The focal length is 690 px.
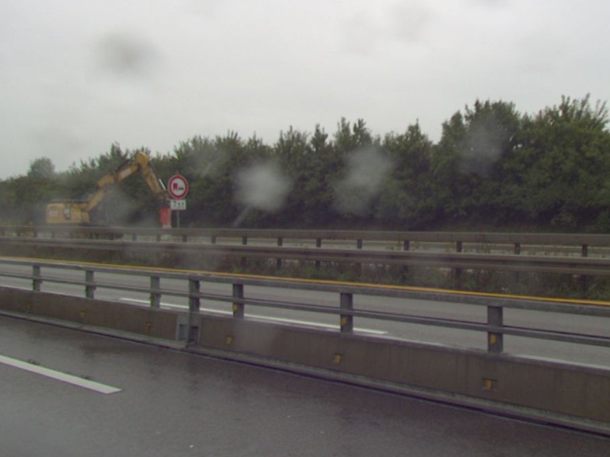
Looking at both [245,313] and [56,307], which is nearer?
[56,307]

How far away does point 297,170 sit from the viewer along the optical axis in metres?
51.2

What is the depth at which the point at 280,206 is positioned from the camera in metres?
50.9

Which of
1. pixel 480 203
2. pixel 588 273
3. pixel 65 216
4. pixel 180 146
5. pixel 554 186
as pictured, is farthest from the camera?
pixel 180 146

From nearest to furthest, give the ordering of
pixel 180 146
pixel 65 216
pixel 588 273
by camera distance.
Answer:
pixel 588 273 < pixel 65 216 < pixel 180 146

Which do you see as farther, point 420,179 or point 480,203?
point 420,179

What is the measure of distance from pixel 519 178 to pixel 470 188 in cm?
291

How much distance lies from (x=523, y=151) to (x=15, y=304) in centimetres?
3421

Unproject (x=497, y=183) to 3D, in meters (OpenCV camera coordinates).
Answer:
(11.50, -2.62, 40.58)

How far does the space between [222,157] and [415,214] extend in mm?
19743

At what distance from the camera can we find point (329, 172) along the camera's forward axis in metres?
48.9

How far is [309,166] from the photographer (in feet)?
163

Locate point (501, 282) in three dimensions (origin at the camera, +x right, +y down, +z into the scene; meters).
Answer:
(3.89, 1.02, 13.50)

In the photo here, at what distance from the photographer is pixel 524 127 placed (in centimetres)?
4089

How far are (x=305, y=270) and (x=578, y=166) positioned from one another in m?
25.3

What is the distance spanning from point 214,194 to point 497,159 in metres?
24.1

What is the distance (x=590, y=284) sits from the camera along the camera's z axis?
40.7 feet

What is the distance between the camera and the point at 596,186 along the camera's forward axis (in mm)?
35732

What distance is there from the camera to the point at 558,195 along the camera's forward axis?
36561 mm

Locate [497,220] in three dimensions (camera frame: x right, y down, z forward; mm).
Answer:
(11269, -452, 39852)

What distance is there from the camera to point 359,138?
51.2m

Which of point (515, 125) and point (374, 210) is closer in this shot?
point (515, 125)

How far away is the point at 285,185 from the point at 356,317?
42.9 meters
